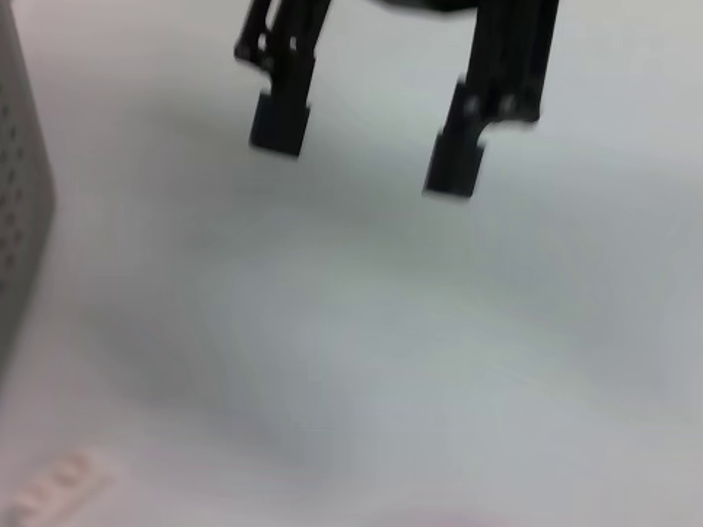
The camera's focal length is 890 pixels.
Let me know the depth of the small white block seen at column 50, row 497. 29.1 centimeters
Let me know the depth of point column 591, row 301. 36.0 centimeters
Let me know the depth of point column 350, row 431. 31.9 centimeters
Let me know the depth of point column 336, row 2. 45.1 centimeters
